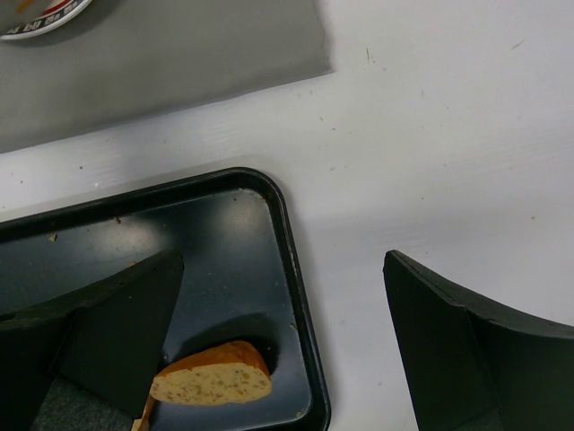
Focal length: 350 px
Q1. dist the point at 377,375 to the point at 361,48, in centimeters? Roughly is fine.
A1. ~28 cm

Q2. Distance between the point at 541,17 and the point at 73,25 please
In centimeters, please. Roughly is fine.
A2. ~39 cm

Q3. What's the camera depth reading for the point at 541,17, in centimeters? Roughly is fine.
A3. ~29 cm

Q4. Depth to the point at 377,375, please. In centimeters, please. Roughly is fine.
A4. ~30 cm

